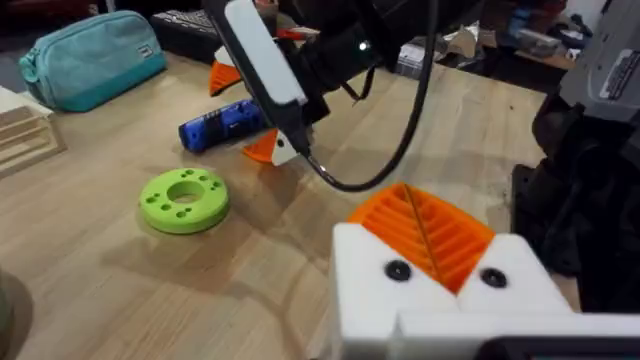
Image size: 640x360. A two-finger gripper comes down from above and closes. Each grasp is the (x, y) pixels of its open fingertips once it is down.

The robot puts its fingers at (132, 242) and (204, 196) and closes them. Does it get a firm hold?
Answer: No

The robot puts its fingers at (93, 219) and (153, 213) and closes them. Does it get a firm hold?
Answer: No

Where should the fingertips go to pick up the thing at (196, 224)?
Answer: [[137, 201], [207, 233]]

